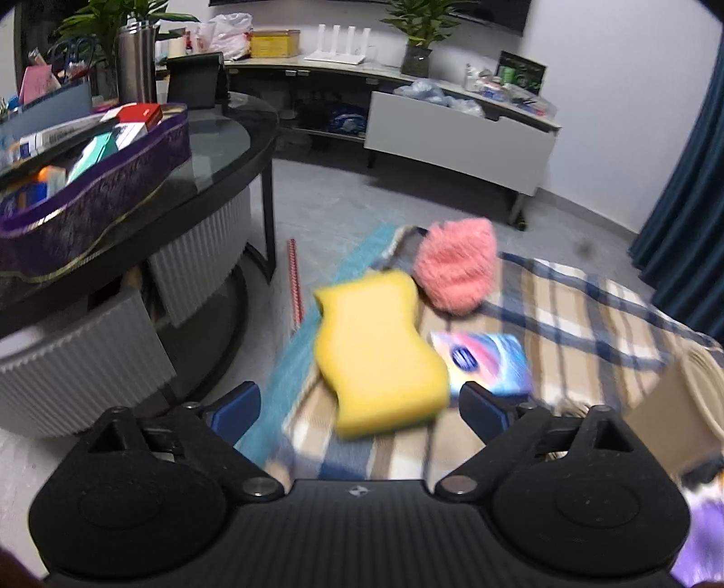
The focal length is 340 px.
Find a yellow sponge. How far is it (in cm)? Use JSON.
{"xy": [378, 351], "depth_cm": 20.1}
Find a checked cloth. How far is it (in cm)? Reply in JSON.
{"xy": [584, 317], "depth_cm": 31.7}
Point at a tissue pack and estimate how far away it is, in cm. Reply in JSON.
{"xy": [487, 362], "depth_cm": 22.6}
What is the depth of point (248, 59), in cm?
103.8
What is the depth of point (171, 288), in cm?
37.2
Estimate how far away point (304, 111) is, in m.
1.157
